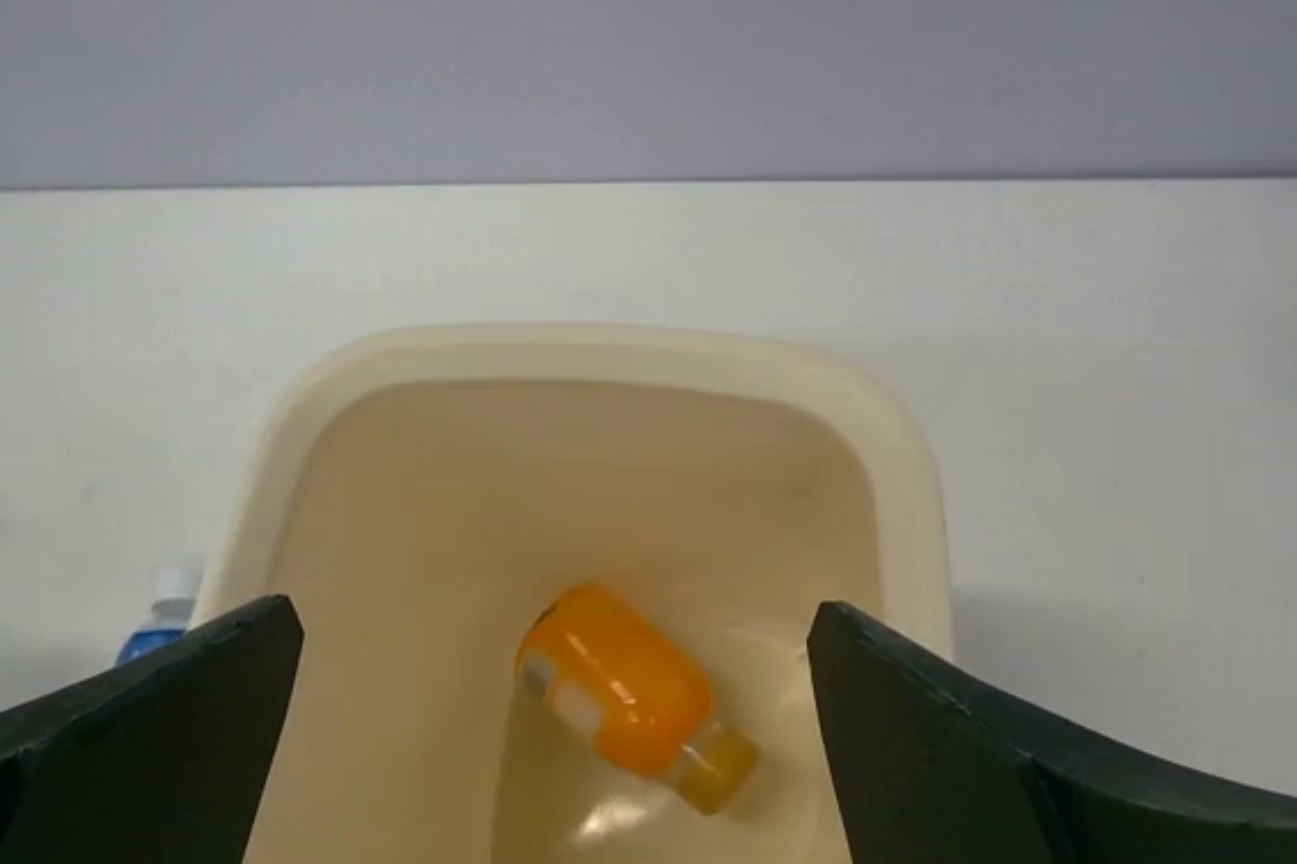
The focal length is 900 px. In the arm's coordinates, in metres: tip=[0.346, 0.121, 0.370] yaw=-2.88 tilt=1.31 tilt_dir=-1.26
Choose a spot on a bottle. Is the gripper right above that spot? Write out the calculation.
Bottle: at (612, 677)
Where the gripper would land: (708, 815)
Offset right in the picture: about -0.037 m
Offset up in the picture: about 0.056 m
Picture right, in the arm's axes = (cos(yaw), sin(yaw)) = (cos(-2.88), sin(-2.88)) = (-0.966, -0.259)
Picture up, in the arm's axes = (-sin(yaw), cos(yaw)) = (0.259, -0.966)
Move = offset right * picture right + offset up * picture up = -0.037 * (-0.966, -0.259) + 0.056 * (0.259, -0.966) = (0.050, -0.045) m
Goal = tip + move = (0.346, 0.121) + (0.050, -0.045) = (0.396, 0.076) m
Length of the move = sqrt(0.050^2 + (-0.045)^2) = 0.067 m
Lined up (within 0.02 m)? 0.067 >= 0.02, so no
